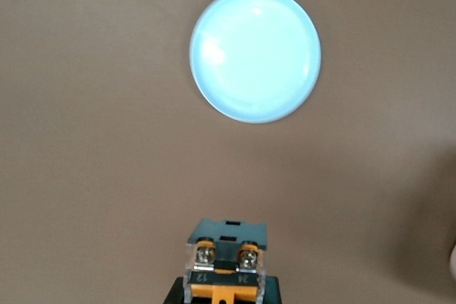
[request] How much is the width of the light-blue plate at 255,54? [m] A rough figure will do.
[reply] roughly 0.19 m
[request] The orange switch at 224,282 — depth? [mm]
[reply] It's 128 mm away.
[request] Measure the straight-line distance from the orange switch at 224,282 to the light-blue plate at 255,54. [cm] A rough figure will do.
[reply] Roughly 45 cm in a straight line.
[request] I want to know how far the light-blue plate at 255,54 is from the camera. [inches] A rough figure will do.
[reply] Roughly 21 in.
